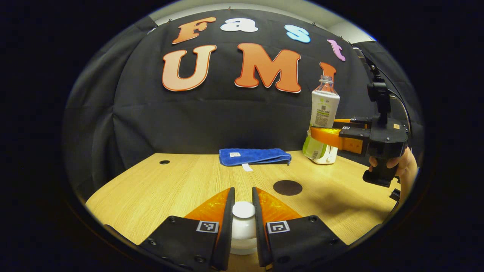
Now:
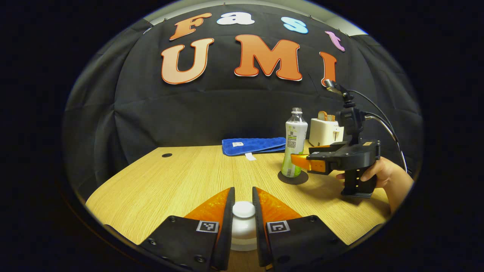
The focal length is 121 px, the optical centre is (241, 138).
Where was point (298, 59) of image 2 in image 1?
[298, 71]
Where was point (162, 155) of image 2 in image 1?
[160, 162]
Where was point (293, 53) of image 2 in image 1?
[293, 64]
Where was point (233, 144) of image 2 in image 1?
[230, 154]
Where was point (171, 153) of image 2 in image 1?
[169, 160]
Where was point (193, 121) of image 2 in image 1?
[191, 130]
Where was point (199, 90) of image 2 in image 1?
[199, 99]
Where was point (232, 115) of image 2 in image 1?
[230, 125]
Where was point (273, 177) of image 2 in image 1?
[269, 188]
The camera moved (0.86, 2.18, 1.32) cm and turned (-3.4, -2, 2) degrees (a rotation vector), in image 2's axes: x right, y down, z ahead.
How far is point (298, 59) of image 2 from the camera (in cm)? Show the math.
In image 1: (298, 71)
Lens distortion: too large to triangulate
Depth by eye ≈ 45.2 cm
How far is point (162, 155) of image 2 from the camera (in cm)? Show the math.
In image 1: (160, 162)
Lens distortion: too large to triangulate
Depth by eye ≈ 50.7 cm
